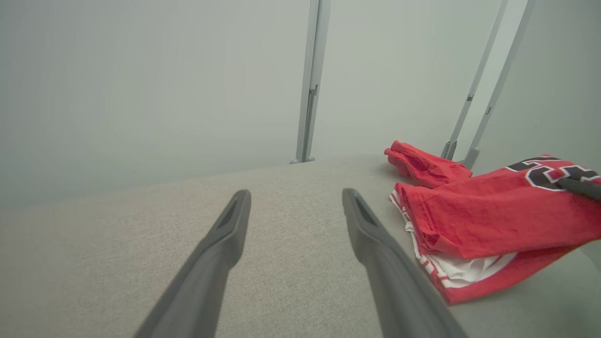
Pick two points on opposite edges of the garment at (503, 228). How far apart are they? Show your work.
True span ≈ 13.7 cm
Endpoints: (492, 172), (514, 284)
Span in pixels = √((514 − 492)² + (284 − 172)²) = 114 px
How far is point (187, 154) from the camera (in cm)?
62.8
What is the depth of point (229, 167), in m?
0.71
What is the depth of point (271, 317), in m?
0.19
